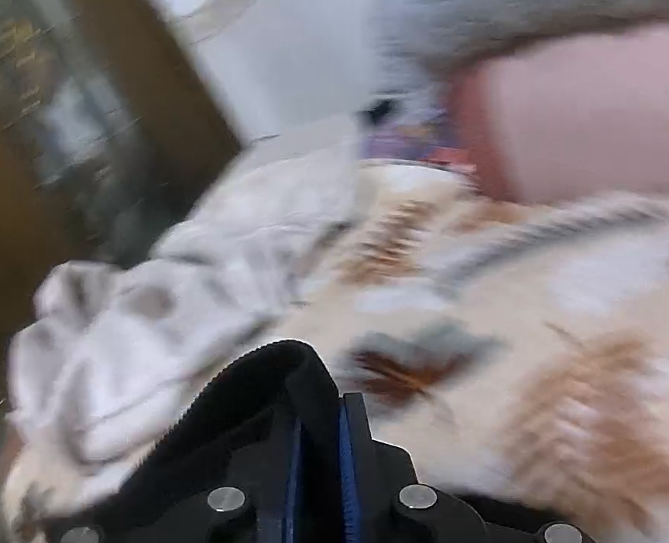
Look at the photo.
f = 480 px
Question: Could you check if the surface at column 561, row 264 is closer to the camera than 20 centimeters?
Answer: No.

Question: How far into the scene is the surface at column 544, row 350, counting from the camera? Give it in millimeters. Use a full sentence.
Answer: The surface at column 544, row 350 sits 318 millimeters from the camera.

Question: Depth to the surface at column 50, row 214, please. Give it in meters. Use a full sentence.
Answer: The surface at column 50, row 214 lies at roughly 1.048 meters from the camera.

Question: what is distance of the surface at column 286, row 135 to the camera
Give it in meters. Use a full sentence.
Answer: The distance between the lens and the surface at column 286, row 135 is 0.890 meters.

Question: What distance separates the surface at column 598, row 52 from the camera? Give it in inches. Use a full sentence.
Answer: The camera is separated from the surface at column 598, row 52 by 16.2 inches.

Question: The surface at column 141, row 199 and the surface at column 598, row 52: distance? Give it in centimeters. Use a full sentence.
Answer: A straight line from the surface at column 141, row 199 to the surface at column 598, row 52 would be 111.0 centimeters long.

